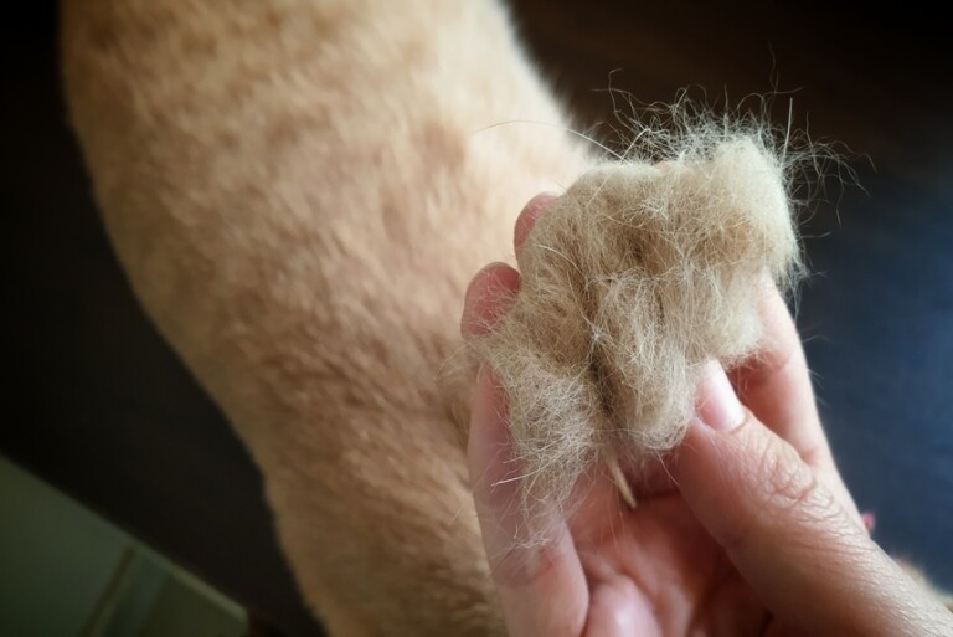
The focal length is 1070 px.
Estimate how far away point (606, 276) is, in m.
0.209
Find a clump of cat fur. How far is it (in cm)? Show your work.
Location: (640, 299)
Opposite edges: (525, 489), (760, 128)
Size in pixels = √((760 − 525)² + (489 − 128)²) = 431 px
Actual size ≈ 8.5 cm
Depth = focal length × actual size ÷ size in pixels = 1070 × 8.5 ÷ 431 = 21.1 cm
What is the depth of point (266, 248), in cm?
29.9
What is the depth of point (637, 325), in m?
0.206
